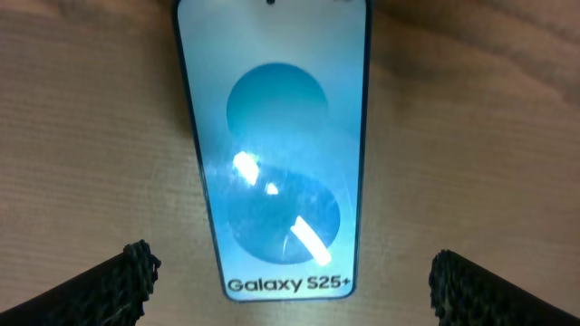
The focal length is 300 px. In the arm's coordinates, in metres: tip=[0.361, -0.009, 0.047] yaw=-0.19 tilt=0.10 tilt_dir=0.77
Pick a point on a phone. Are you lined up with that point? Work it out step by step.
Phone: at (275, 52)
Going straight down, the gripper lands at: (284, 195)
Gap right in the picture ≈ -0.004 m
Gap up in the picture ≈ 0.064 m
Picture right, in the arm's axes = (cos(yaw), sin(yaw)) = (cos(-0.19), sin(-0.19)) = (0.982, -0.189)
Picture up, in the arm's axes = (-sin(yaw), cos(yaw)) = (0.189, 0.982)
Move = gap right · picture right + gap up · picture up = -0.004 · (0.982, -0.189) + 0.064 · (0.189, 0.982) = (0.008, 0.064) m
New position = tip + move = (0.361, -0.009) + (0.008, 0.064) = (0.369, 0.055) m
Distance to move = √(0.008² + 0.064²) = 0.064 m
Lined up (within 0.02 m)? 0.064 ≥ 0.02, so no
